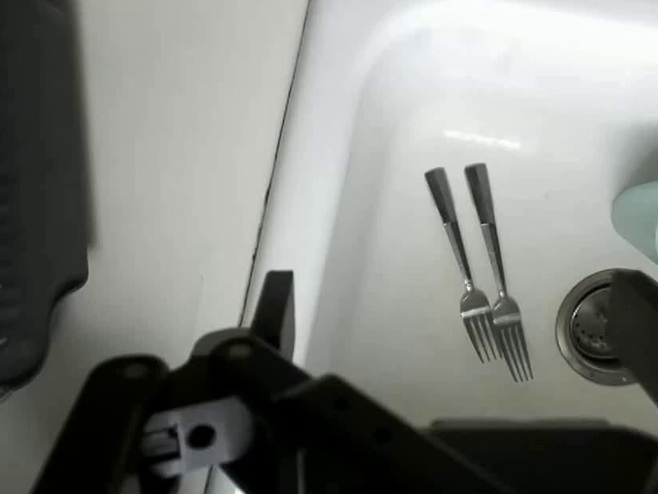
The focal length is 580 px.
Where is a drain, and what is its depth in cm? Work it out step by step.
Pixel: (583, 344)
Edges: (582, 280), (598, 382)
Span in the image = sqrt((598 - 582)^2 + (382 - 280)^2) = 103 px
Physical span: about 10.0 cm
Depth = focal length * physical span / span in the image = 580 * 10.0 / 103 = 56.3 cm
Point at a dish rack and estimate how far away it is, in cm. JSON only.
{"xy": [5, 81], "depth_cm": 33.3}
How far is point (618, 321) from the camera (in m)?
0.156
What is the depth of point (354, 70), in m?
0.360
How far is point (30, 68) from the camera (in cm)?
34.9
